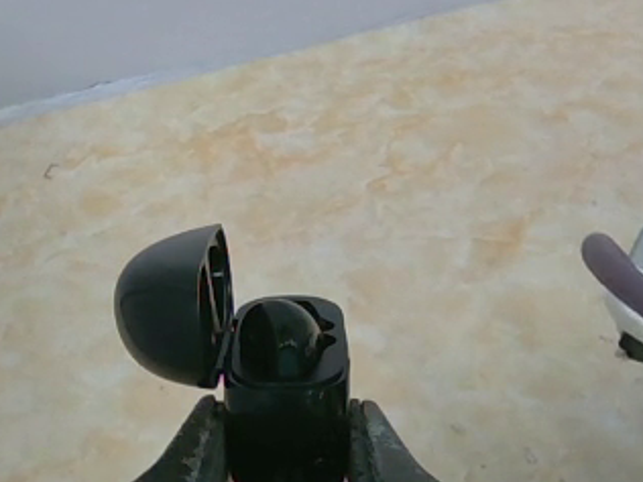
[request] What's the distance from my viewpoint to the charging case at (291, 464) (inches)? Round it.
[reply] 5
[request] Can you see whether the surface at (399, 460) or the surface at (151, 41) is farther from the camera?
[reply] surface at (151, 41)
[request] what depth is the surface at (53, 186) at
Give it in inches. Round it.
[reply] 22
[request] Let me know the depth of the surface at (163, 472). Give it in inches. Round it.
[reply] 4
